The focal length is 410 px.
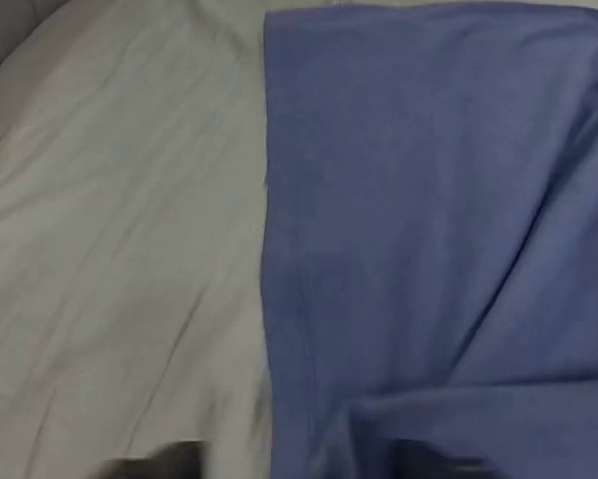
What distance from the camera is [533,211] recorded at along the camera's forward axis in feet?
0.63

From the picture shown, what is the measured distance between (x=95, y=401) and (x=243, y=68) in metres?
0.28

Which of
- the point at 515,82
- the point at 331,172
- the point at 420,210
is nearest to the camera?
the point at 420,210

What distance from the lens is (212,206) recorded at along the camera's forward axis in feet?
0.77

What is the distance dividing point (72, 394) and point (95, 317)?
4.3 centimetres

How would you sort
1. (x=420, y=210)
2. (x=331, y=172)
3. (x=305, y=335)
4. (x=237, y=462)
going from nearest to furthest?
(x=237, y=462) < (x=305, y=335) < (x=420, y=210) < (x=331, y=172)

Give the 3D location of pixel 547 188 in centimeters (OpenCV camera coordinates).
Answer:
(13.7, -3.1, 20.1)

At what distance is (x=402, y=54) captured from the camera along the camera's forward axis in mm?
298

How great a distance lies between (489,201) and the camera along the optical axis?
200 mm

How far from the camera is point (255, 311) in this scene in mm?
192

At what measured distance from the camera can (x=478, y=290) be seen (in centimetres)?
17.4

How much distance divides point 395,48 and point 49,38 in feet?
1.79

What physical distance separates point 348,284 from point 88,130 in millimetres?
264

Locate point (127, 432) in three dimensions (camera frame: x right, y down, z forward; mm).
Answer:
(-77, 85, 160)

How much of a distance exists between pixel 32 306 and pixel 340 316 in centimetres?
18.0

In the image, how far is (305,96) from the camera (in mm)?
282

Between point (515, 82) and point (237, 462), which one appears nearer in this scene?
point (237, 462)

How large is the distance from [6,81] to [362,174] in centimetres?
53.7

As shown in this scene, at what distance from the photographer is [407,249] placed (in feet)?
0.63

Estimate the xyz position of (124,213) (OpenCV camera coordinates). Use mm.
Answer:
(-109, -18, 245)

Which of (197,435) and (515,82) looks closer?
(197,435)

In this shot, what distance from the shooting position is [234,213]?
0.23m
